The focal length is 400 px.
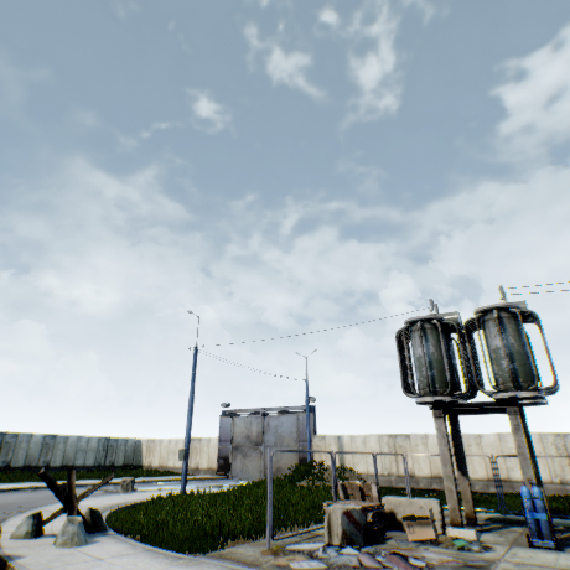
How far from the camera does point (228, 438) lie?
4123 centimetres

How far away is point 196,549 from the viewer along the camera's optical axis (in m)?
10.1

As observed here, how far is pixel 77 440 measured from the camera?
135 feet

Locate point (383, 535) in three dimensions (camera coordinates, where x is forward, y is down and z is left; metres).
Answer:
(12.00, 7.17, -2.76)

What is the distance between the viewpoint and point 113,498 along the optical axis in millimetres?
19183

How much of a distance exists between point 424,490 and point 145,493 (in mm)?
19888

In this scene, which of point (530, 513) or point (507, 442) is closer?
point (530, 513)

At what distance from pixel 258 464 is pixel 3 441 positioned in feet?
76.2

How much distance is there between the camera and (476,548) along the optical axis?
1080 centimetres

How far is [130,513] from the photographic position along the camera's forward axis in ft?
48.6

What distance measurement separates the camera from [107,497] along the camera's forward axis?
19621mm

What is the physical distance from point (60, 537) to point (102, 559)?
6.30 ft

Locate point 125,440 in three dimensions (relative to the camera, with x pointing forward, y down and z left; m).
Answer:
(45.81, 17.91, 18.44)

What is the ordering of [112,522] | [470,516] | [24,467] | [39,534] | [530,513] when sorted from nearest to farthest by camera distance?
[39,534] → [530,513] → [112,522] → [470,516] → [24,467]

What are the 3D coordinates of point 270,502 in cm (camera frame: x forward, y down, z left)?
(1045, 553, 41)

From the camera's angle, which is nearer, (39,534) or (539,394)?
(39,534)

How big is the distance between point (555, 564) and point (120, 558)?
9.44 m

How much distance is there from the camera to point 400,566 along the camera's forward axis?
878 cm

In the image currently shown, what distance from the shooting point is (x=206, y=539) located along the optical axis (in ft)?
36.5

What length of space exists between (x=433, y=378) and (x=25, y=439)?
38969 mm

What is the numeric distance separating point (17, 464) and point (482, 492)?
3868 cm

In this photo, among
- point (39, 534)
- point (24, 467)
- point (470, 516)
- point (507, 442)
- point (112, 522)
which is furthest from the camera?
point (24, 467)

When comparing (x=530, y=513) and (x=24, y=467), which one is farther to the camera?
(x=24, y=467)
